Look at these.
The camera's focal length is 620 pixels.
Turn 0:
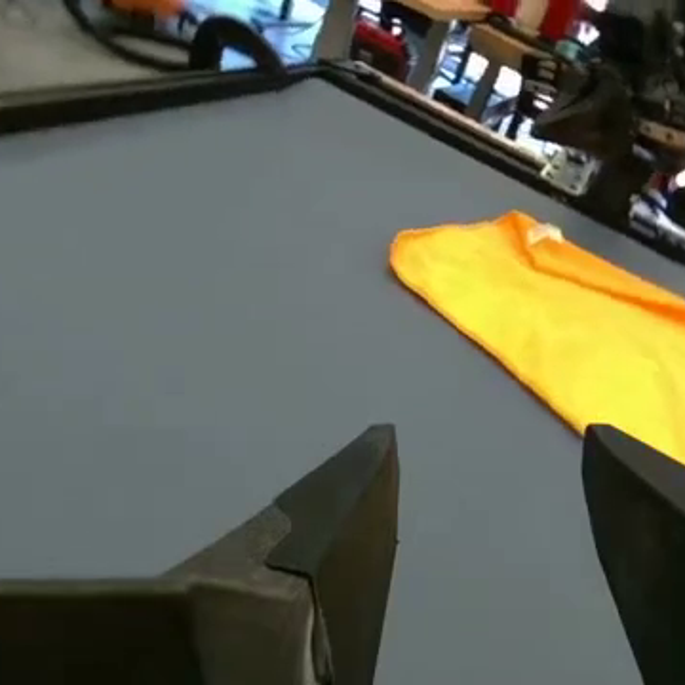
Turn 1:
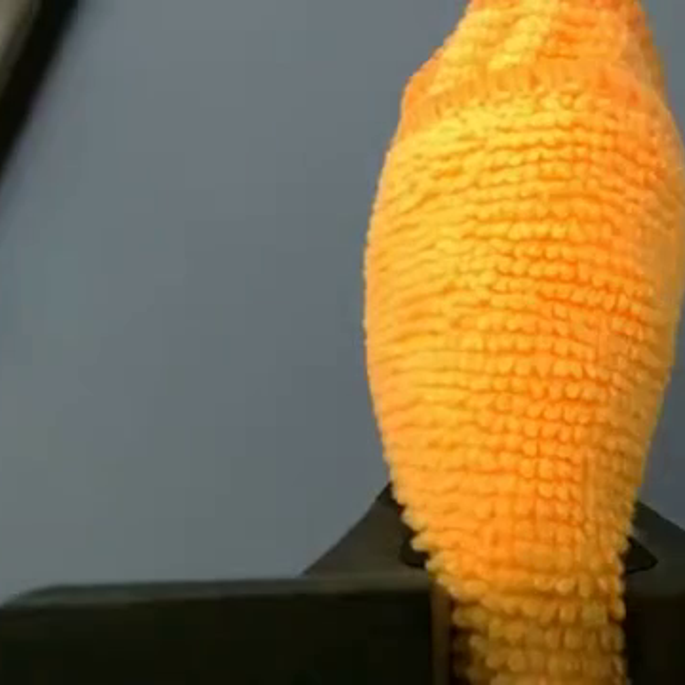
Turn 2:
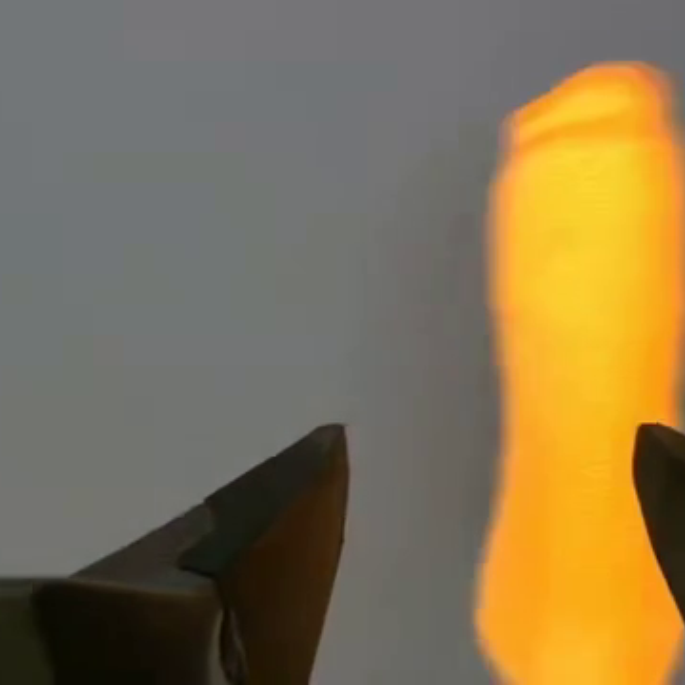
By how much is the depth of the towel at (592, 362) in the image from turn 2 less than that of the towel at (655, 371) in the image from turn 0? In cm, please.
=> 26.6 centimeters
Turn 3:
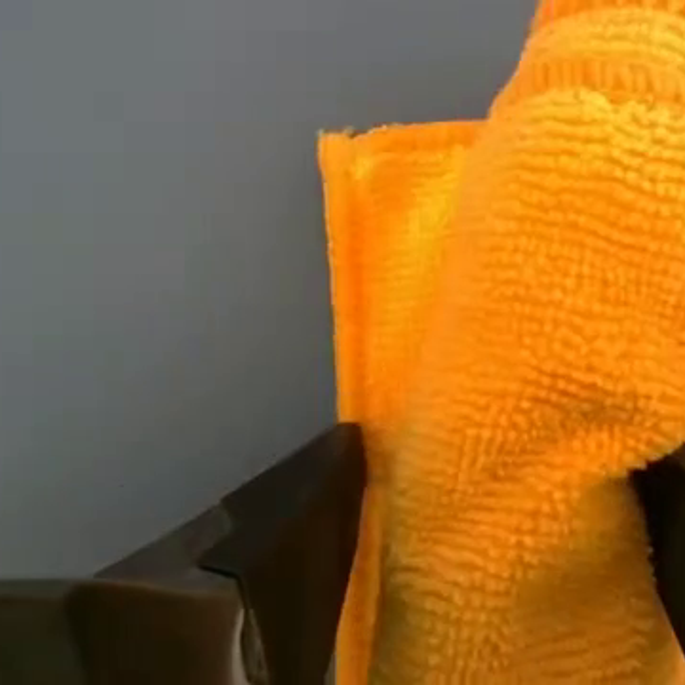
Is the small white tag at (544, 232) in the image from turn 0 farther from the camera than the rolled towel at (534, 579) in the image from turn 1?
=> yes
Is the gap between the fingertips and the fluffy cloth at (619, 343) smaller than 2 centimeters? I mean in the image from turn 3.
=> no
